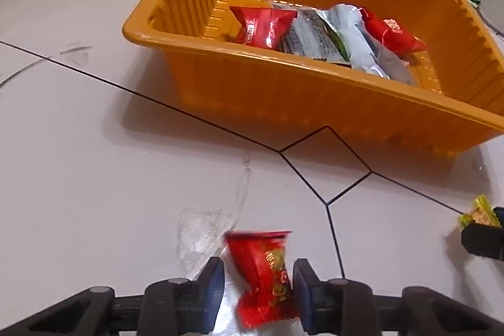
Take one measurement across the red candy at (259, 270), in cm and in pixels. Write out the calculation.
Real span ≈ 4.4 cm
Edges: (256, 231), (265, 325)
Apparent span = √((265 − 256)² + (325 − 231)²) = 94 px
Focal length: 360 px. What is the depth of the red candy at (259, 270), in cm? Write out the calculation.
Distance = focal length × real span ÷ apparent span = 360 × 4.4 ÷ 94 = 16.9 cm
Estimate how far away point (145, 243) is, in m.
0.179
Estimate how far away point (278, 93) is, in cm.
21.2
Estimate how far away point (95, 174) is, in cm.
19.5
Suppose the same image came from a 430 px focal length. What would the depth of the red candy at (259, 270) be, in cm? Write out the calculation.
Distance = focal length × real span ÷ apparent span = 430 × 4.4 ÷ 94 = 20.1 cm
